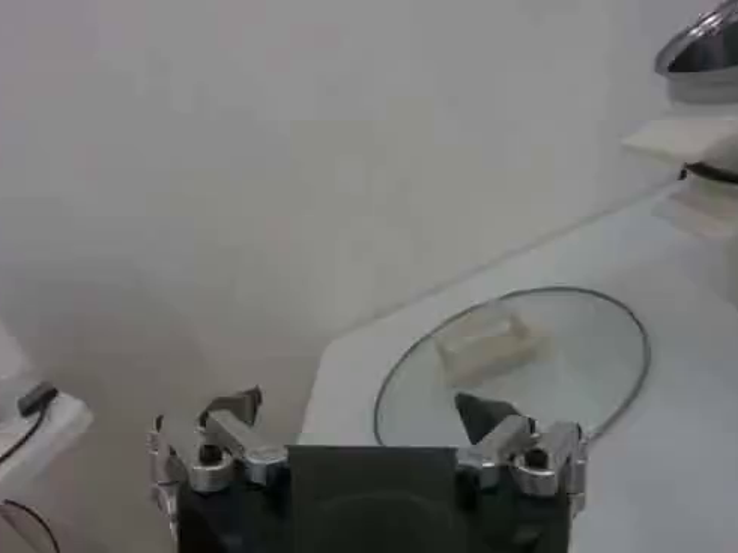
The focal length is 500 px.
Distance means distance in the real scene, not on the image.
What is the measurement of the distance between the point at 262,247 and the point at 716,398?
0.590 meters

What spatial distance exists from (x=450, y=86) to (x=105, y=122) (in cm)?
49.6

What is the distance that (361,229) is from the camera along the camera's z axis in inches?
29.24

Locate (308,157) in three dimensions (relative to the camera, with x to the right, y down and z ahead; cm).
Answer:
(-8.6, -17.0, 70.2)

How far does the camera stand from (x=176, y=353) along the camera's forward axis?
2.878 ft

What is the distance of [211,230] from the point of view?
2.509 feet

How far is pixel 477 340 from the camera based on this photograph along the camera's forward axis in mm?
517

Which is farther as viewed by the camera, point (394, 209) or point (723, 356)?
point (394, 209)

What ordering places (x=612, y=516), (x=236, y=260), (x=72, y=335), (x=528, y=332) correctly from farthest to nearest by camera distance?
(x=72, y=335), (x=236, y=260), (x=528, y=332), (x=612, y=516)

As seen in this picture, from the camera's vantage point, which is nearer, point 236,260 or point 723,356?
point 723,356

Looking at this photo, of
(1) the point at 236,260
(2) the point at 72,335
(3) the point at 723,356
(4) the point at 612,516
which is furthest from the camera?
(2) the point at 72,335

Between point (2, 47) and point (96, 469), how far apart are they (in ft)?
2.726

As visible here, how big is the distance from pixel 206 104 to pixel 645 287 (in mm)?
591

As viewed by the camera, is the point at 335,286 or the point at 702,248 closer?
the point at 702,248

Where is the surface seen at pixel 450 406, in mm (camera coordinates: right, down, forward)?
(83, 134, 518)

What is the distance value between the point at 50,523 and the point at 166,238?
854 mm

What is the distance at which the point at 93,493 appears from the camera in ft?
3.492

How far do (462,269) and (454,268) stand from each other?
0.011m

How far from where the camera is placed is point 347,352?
0.752 meters

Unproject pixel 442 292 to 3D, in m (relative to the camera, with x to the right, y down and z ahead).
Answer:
(0.109, 0.024, 0.758)

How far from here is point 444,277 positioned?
0.764m

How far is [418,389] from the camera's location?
0.568 meters

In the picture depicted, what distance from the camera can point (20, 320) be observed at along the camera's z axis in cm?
87.4
